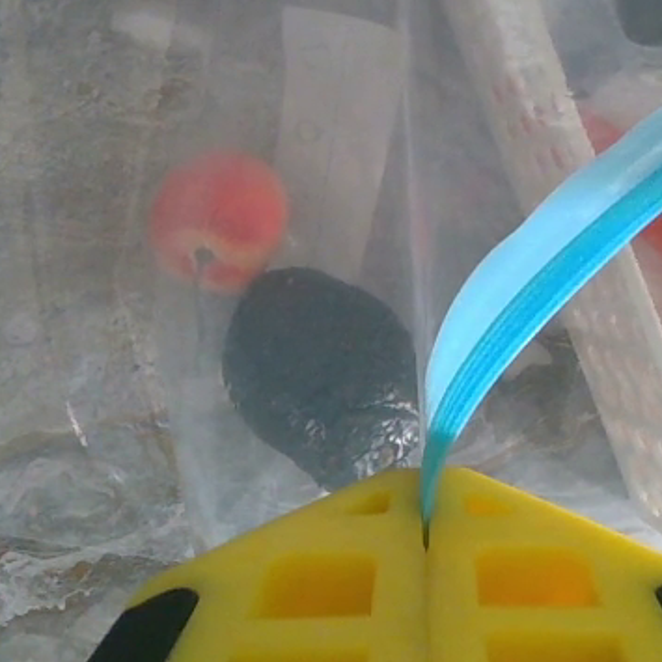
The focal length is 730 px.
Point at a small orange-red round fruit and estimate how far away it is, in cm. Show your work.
Pixel: (220, 206)
Endpoints: (196, 281), (242, 153)
Size in pixels = √((242 - 196)² + (281 - 153)²) = 136 px
Real size ≈ 4.9 cm
Depth = focal length × real size / size in pixels = 730 × 4.9 / 136 = 26.3 cm
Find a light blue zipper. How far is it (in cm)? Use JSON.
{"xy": [590, 219], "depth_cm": 8.3}
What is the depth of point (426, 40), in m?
0.282
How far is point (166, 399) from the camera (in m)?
0.255
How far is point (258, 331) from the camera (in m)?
0.233
